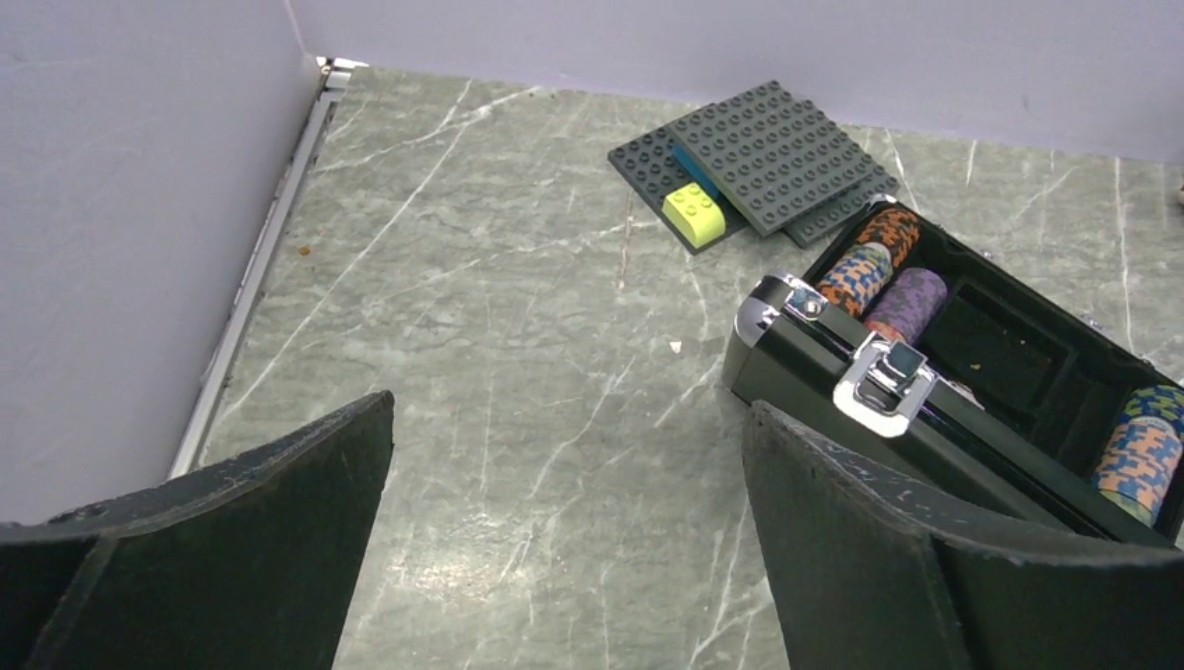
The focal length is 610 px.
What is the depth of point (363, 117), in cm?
55.8
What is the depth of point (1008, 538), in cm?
6.7
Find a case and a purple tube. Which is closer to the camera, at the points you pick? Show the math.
Case: pixel (1004, 447), depth ~ 20.8 cm
Purple tube: pixel (915, 296), depth ~ 45.6 cm
Depths: 20.8 < 45.6
Answer: case
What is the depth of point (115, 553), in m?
0.062
